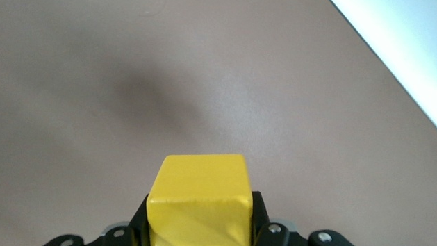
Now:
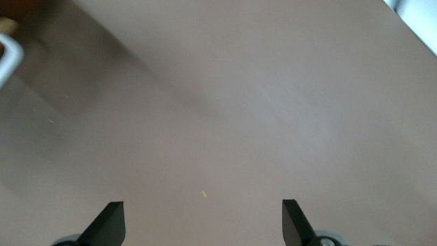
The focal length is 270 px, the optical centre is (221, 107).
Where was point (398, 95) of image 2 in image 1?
[285, 60]
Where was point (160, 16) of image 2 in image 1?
out of view
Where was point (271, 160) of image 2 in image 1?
[89, 149]
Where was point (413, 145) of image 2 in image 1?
[309, 137]
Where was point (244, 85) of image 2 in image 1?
[45, 25]
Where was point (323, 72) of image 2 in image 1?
[172, 16]
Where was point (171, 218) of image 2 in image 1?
out of view
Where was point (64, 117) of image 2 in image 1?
out of view
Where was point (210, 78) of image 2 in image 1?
out of view
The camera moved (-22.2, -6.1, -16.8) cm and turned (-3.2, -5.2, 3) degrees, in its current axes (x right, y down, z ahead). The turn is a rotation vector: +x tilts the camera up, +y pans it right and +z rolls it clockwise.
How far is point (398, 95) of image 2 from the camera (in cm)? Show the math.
In image 1: (285, 60)
Lens distortion: small
Corrected for the turn = (285, 60) rotated by (3.2, 5.2, -3) degrees = (309, 39)
Parallax in x = 309 - 398 = -89 px
Pixels from centre = 309 - 221 = 88 px
Depth = (focal length × move right - pixels from centre × move ahead) / parallax = (270 × (-22.2) - 88 × (-16.8)) / (-89) = (-5994 - (-1478.4)) / (-89) = -4515.6 / (-89) = 50.7 cm
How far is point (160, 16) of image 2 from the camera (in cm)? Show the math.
In image 1: out of view, so can't triangulate
Estimated depth ≈ 46.7 cm
